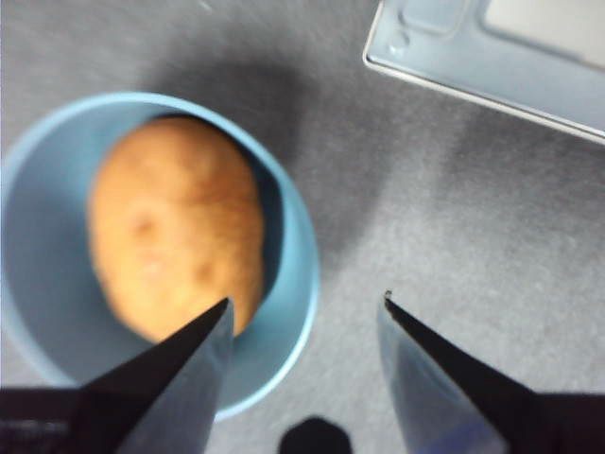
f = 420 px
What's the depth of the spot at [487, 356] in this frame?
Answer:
201mm.
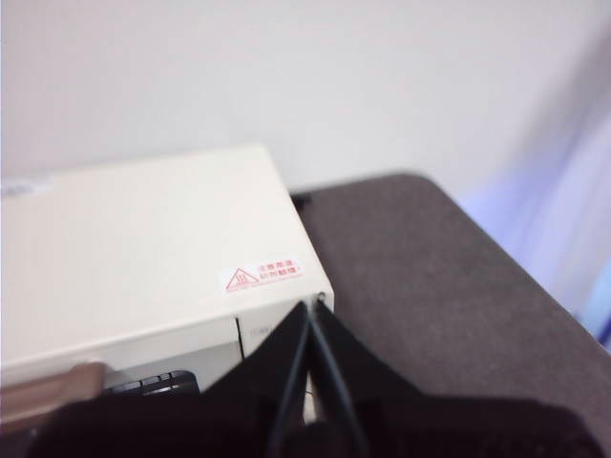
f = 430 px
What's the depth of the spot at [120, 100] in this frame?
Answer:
547mm.
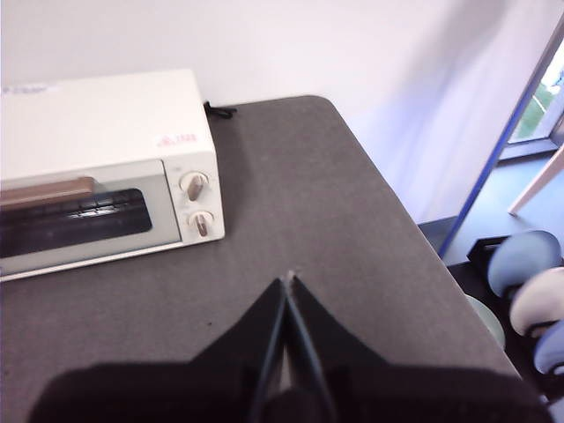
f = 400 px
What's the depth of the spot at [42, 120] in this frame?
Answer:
509mm.
